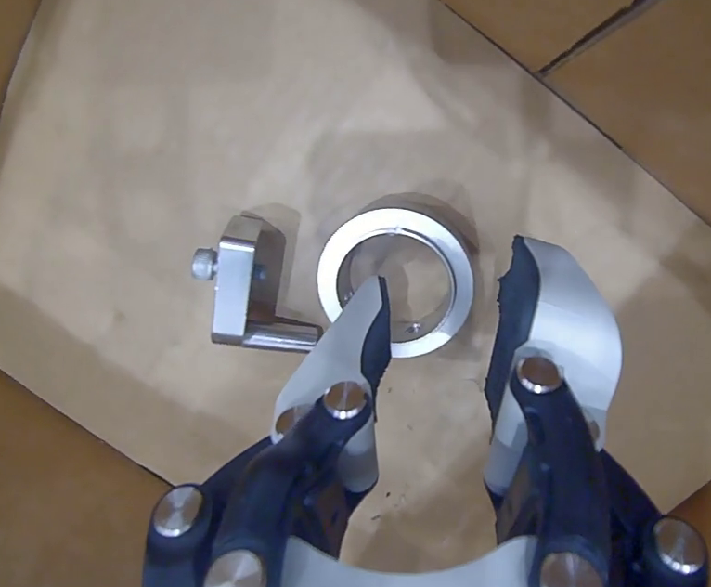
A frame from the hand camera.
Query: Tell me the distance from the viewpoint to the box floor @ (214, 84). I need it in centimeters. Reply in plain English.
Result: The camera sees the box floor @ (214, 84) at a depth of 14.1 centimeters.
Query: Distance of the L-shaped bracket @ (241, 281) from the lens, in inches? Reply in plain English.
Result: Relative to the camera, the L-shaped bracket @ (241, 281) sits at a depth of 5.4 inches.
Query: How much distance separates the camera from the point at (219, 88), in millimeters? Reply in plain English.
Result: From the lens, the point at (219, 88) is about 141 millimeters away.
